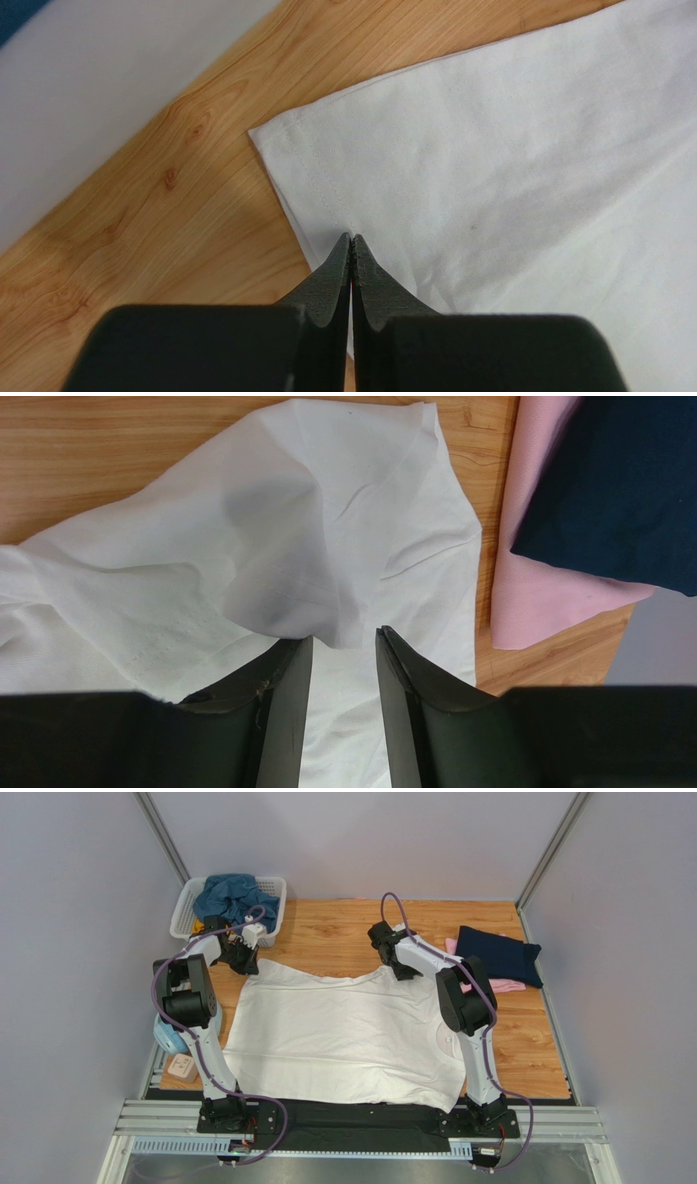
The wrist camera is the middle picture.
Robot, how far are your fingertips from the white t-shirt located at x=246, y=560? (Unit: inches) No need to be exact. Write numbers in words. Two inches.
